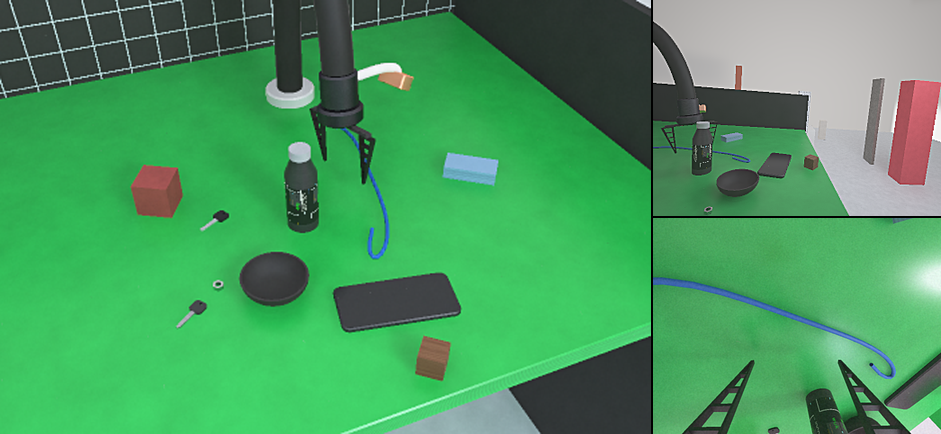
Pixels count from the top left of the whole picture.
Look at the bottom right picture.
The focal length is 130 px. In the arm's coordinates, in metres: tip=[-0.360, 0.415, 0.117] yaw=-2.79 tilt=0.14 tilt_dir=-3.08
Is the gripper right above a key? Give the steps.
Key: pixel (773, 430)
Spot straight below the gripper: (794, 350)
Error right in the picture ~ -0.044 m
Error up in the picture ~ -0.195 m
Picture right, in the arm's axes = (cos(yaw), sin(yaw)) = (cos(-2.79), sin(-2.79)) = (-0.939, -0.344)
Picture up, in the arm's axes = (-sin(yaw), cos(yaw)) = (0.344, -0.939)
Move = error right * picture right + error up * picture up = -0.044 * (-0.939, -0.344) + (-0.195) * (0.344, -0.939) = (-0.026, 0.198) m
Goal = tip + move = (-0.360, 0.415) + (-0.026, 0.198) = (-0.386, 0.613) m
Length of the move = sqrt((-0.026)**2 + 0.198**2) = 0.200 m
Lined up (within 0.02 m)? 0.200 >= 0.02, so no
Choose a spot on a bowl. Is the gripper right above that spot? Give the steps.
Bowl: pixel (857, 424)
Spot straight below the gripper: (794, 350)
Error right in the picture ~ 0.117 m
Error up in the picture ~ -0.176 m
Picture right, in the arm's axes = (cos(yaw), sin(yaw)) = (cos(-2.79), sin(-2.79)) = (-0.939, -0.344)
Picture up, in the arm's axes = (-sin(yaw), cos(yaw)) = (0.344, -0.939)
Move = error right * picture right + error up * picture up = 0.117 * (-0.939, -0.344) + (-0.176) * (0.344, -0.939) = (-0.170, 0.125) m
Goal = tip + move = (-0.360, 0.415) + (-0.170, 0.125) = (-0.530, 0.540) m
Length of the move = sqrt((-0.170)**2 + 0.125**2) = 0.211 m
Lined up (within 0.02 m)? 0.211 >= 0.02, so no
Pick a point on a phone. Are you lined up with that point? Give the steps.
Phone: pixel (917, 386)
Spot straight below the gripper: (794, 350)
Error right in the picture ~ 0.228 m
Error up in the picture ~ -0.105 m
Picture right, in the arm's axes = (cos(yaw), sin(yaw)) = (cos(-2.79), sin(-2.79)) = (-0.939, -0.344)
Picture up, in the arm's axes = (-sin(yaw), cos(yaw)) = (0.344, -0.939)
Move = error right * picture right + error up * picture up = 0.228 * (-0.939, -0.344) + (-0.105) * (0.344, -0.939) = (-0.250, 0.020) m
Goal = tip + move = (-0.360, 0.415) + (-0.250, 0.020) = (-0.610, 0.435) m
Length of the move = sqrt((-0.250)**2 + 0.020**2) = 0.251 m
Lined up (within 0.02 m)? 0.251 >= 0.02, so no
